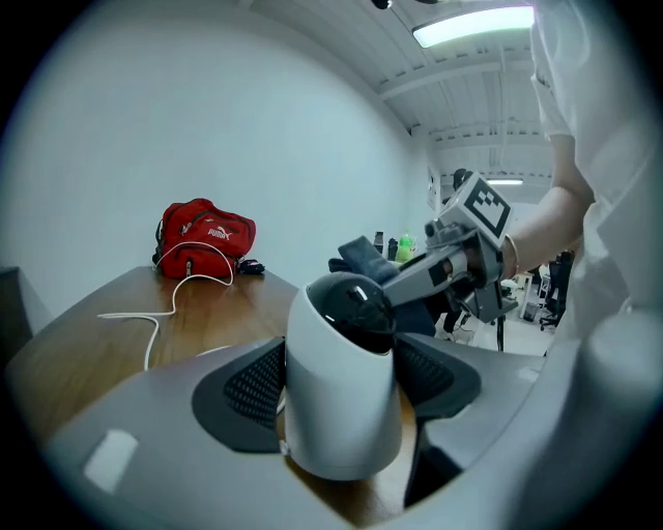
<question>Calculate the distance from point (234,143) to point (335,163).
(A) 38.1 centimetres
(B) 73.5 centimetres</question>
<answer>B</answer>
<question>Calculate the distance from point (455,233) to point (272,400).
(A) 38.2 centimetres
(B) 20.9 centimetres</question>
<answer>B</answer>
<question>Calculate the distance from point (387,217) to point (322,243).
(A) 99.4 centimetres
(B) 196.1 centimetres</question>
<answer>A</answer>
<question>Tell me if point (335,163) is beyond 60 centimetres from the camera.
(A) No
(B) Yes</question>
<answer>B</answer>
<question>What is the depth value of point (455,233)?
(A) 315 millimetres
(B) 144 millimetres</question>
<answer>B</answer>
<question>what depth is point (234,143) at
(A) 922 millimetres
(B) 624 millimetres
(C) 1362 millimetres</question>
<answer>B</answer>
